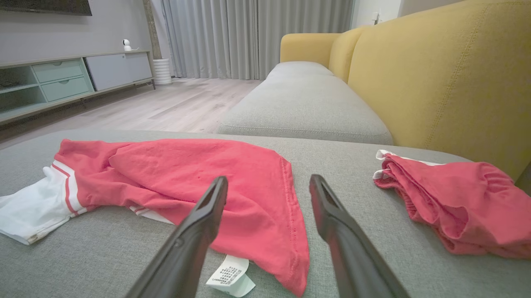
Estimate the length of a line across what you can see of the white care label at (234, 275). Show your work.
True size ≈ 3.5 cm
Endpoints: (217, 268), (254, 283)
Size in the image = √((254 − 217)² + (283 − 268)²) = 40 px
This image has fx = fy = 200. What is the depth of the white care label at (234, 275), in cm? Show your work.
Distance from the camera = focal length × true size / size in the image = 200 × 3.5 / 40 = 17.5 cm
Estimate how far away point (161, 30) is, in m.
3.321
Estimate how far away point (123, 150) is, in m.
0.275
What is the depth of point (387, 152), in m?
0.280
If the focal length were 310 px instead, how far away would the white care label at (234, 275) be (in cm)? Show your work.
Distance from the camera = focal length × true size / size in the image = 310 × 3.5 / 40 = 27.1 cm
